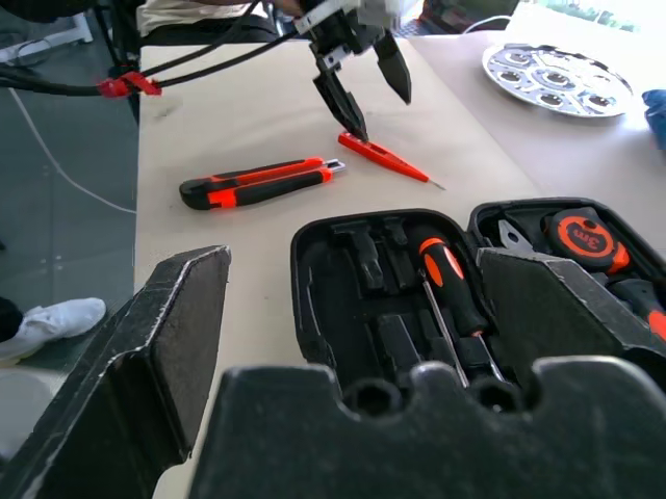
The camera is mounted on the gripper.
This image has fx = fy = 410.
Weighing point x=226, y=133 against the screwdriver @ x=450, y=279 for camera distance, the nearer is the screwdriver @ x=450, y=279.
